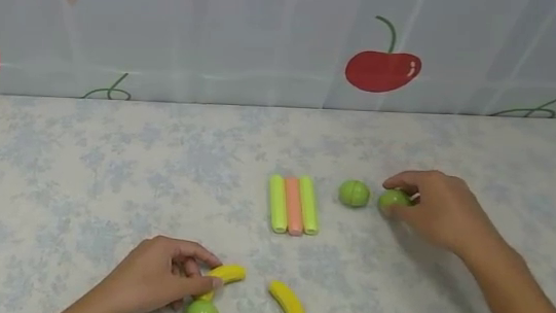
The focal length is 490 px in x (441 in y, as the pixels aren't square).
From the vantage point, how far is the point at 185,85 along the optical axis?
0.730 metres

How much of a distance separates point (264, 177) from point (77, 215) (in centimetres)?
25.4

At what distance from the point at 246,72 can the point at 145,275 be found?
1.175ft

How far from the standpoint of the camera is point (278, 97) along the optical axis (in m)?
0.768

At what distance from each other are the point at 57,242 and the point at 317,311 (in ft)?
0.999

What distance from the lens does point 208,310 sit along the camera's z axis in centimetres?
53.1

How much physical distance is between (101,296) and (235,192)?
25.0 centimetres

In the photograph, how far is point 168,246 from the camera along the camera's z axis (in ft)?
1.748

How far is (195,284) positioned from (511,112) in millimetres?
552

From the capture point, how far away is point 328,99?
0.776m

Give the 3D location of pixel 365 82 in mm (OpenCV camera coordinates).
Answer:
(123, -119, 757)

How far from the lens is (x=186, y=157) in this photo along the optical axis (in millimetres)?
701

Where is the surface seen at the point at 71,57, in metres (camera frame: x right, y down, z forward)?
(-0.301, -0.160, 0.677)

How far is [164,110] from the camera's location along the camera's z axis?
2.460 feet

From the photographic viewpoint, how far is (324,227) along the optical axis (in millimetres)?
650

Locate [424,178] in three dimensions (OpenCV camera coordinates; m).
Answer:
(0.150, 0.022, 0.602)

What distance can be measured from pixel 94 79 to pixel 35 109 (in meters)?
0.114

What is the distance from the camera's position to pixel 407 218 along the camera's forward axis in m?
0.624
